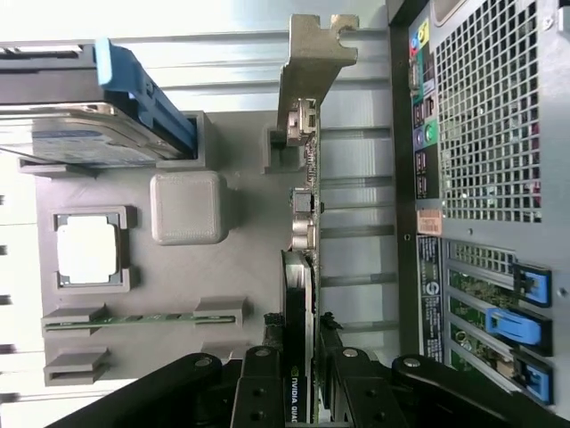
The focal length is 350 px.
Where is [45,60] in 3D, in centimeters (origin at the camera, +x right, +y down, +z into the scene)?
(-8.5, -5.6, 12.4)

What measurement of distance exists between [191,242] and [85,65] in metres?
0.07

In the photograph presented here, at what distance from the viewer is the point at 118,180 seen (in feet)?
0.89

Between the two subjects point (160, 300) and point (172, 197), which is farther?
point (160, 300)

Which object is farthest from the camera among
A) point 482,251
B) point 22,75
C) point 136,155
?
point 136,155

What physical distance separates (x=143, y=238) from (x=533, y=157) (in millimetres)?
254

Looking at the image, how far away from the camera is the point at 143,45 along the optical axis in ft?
0.92

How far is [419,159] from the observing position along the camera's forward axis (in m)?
0.26

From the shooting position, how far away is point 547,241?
5.64 inches

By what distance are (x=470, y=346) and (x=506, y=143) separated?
14.4 cm

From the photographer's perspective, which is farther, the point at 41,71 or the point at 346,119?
the point at 346,119

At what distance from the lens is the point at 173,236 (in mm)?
138

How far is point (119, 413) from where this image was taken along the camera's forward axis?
0.08 m

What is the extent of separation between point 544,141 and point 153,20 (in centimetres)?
28.2

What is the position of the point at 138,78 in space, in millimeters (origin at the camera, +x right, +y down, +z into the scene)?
(-57, -54, 135)

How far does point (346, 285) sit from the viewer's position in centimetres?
28.9

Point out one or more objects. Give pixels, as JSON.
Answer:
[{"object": "silvery end bracket", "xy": [313, 62]}]

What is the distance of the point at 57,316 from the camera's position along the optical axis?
25.0 cm
